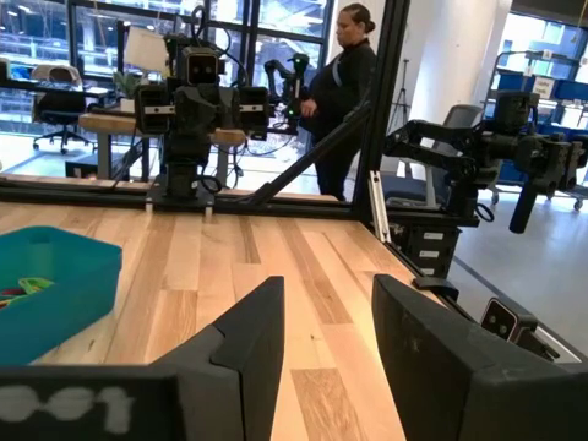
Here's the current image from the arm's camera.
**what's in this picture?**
A wrist camera view between two dark gripper fingers over a workbench, with black robot arms, a container at the left edge and a person standing in the background by large windows.

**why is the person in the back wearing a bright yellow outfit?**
They aren't, the person's clothes are black.

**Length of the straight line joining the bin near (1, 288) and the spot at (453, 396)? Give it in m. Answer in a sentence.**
I get 0.50 m.

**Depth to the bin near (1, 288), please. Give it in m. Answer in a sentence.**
The bin near (1, 288) sits about 0.42 m away.

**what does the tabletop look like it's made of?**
wood planks

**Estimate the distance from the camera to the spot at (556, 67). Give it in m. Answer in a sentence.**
The camera is 3.98 m from the spot at (556, 67).

